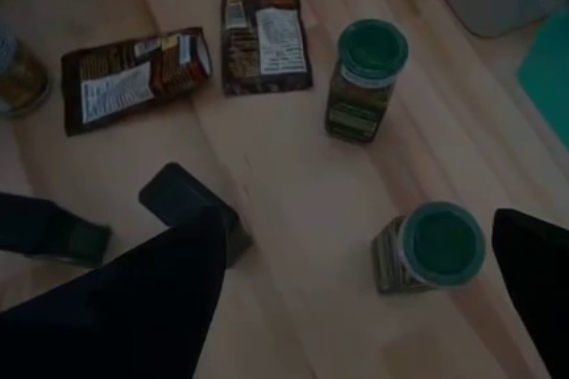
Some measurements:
Relative to the gripper, is the brown packet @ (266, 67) positioned on the left or the right in this image?

left

Would the fingertips overshoot the green-lidded jar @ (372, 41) if the gripper advanced 40 centimetres? (Y/N)

Y

Look at the green-lidded jar: is the brown packet to its left or its right in the photo?

left

Along the gripper's pointing axis, does a displacement of 16 centimetres leave the fingertips short of the plane level with the brown packet? (Y/N)

Y

